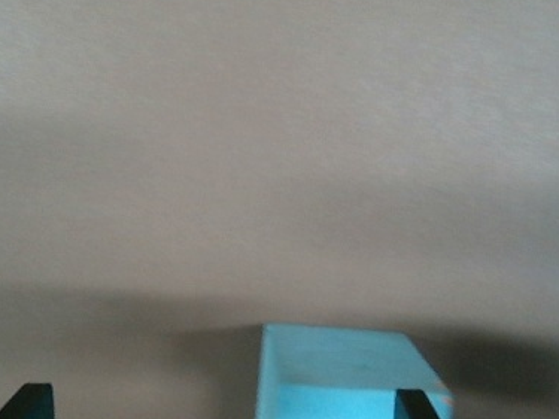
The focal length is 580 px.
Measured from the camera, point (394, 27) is 23.5 cm away.
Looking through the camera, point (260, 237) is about 24.4 cm away.
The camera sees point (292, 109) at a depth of 23.6 cm.
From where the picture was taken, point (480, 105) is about 24.3 cm away.
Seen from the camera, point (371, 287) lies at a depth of 25.2 cm.
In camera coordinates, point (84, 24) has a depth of 22.3 cm.
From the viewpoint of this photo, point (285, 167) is 24.0 cm away.
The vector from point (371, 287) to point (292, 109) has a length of 8.3 cm.
